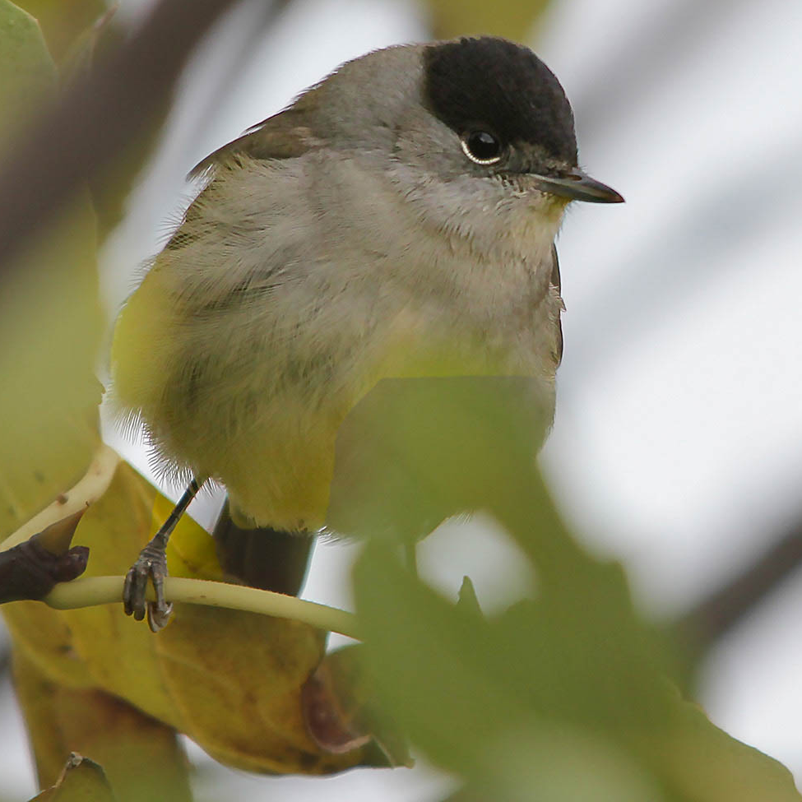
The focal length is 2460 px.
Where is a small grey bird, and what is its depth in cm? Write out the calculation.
Position in the image: (346, 289)
Opposite edges: (124, 602), (536, 57)
Span in the image = sqrt((536 - 124)^2 + (602 - 57)^2) = 683 px
Actual span ≈ 9.9 cm
Distance from the camera = focal length * actual span / span in the image = 2460 * 9.9 / 683 = 35.7 cm
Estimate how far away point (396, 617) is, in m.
0.19
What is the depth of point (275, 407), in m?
0.33
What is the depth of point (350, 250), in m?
0.35
